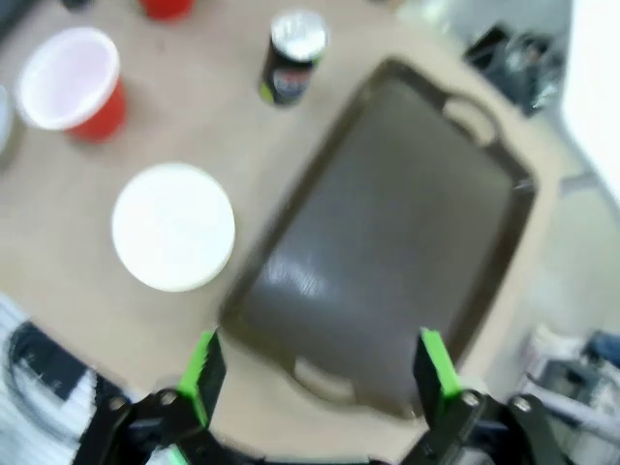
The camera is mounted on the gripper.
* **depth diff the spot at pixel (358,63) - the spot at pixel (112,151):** 3 inches
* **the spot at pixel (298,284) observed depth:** 15 inches
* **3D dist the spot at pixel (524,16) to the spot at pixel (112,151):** 90 inches
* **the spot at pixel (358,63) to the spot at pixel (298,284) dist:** 11 inches
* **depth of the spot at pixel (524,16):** 60 inches
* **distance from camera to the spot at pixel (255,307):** 14 inches
